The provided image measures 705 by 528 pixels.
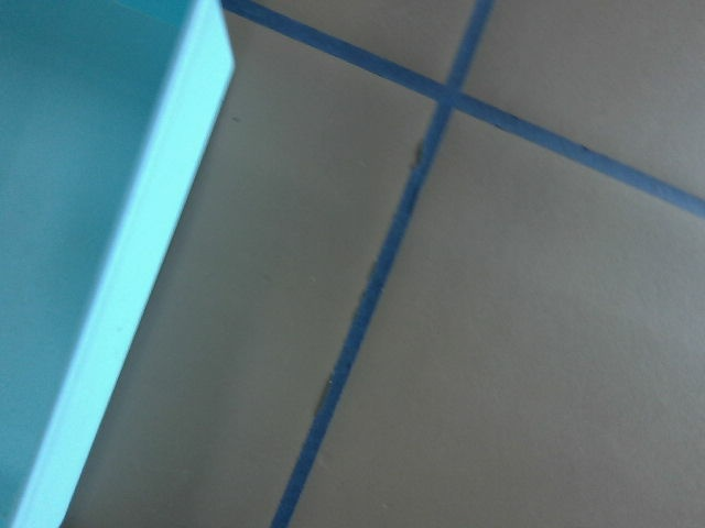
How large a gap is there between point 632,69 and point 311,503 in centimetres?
33.1

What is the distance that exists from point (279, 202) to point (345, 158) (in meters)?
0.05

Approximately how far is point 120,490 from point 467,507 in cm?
21.3

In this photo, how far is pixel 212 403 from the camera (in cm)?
30.6

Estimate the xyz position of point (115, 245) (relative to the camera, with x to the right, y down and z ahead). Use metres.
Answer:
(-0.092, -0.006, 0.197)

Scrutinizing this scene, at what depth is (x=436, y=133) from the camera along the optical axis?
0.30m

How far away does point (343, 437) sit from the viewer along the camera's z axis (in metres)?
0.31

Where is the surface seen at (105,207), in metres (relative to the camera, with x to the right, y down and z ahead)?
(-0.143, -0.032, 0.293)

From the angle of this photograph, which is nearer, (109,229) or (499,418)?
(109,229)

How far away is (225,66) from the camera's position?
0.898 feet

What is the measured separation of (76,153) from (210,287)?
108mm

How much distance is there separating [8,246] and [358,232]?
202mm

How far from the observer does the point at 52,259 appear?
293 mm

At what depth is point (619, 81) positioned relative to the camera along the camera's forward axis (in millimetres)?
310

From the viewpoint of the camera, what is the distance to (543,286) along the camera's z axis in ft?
1.03

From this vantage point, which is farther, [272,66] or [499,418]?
[499,418]

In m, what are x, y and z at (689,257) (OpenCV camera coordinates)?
(0.211, -0.003, 0.320)

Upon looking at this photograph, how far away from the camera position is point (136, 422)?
304 millimetres

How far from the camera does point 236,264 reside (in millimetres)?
303

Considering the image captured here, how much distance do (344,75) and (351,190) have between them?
0.07 m
